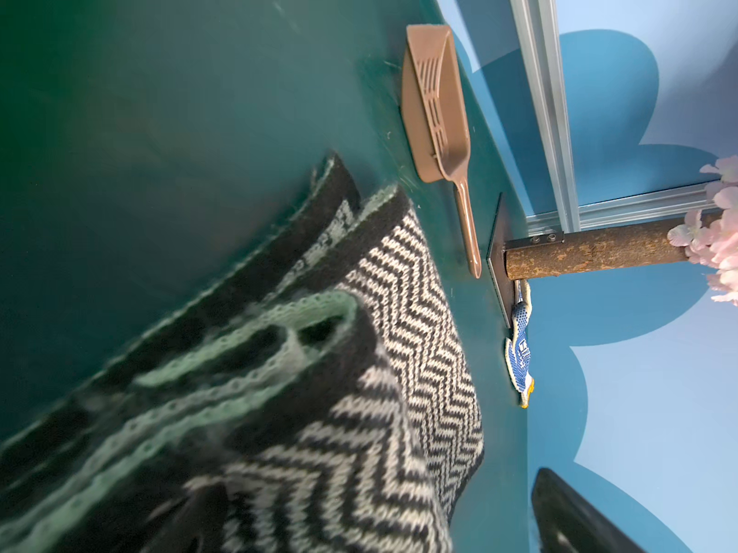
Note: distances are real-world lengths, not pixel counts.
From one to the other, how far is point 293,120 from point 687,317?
71.0 centimetres

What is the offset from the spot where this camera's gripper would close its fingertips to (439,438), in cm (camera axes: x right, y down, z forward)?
(4.1, 4.2, 9.7)

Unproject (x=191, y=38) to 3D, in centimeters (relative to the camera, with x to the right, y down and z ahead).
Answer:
(-6.1, -7.7, 11.2)

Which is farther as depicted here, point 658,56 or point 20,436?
point 658,56

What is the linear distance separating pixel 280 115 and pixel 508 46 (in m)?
0.304

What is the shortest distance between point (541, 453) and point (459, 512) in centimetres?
42.5

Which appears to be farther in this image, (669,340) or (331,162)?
(669,340)

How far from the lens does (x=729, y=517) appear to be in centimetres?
45.0

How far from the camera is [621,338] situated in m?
0.562

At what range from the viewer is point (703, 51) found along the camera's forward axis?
0.306m

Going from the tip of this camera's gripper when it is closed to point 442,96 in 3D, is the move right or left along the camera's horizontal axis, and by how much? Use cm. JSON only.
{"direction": "right", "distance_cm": 5.6}

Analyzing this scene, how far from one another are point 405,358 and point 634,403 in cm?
62.0

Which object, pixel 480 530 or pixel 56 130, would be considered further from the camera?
pixel 480 530

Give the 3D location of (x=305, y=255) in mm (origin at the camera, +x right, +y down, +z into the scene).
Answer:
(-27, -8, 134)

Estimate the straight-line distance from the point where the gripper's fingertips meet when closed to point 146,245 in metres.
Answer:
0.095

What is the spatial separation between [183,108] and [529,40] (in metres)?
0.293

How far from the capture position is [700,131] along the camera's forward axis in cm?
39.6

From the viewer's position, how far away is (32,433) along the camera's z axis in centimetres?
7.5

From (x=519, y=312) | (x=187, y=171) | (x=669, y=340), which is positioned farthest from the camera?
(x=669, y=340)

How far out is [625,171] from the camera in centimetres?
48.5

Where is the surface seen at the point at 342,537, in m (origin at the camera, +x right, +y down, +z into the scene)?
(-0.007, 0.065, 0.080)

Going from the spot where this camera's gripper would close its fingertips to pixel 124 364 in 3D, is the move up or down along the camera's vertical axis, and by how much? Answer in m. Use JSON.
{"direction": "up", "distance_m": 0.031}

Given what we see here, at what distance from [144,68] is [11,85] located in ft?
0.106

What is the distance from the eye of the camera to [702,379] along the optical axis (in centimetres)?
49.4

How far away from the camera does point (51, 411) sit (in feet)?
0.257

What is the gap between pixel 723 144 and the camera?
0.414 meters

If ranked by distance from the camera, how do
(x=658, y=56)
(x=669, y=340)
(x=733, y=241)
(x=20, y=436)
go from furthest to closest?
(x=669, y=340) → (x=658, y=56) → (x=733, y=241) → (x=20, y=436)
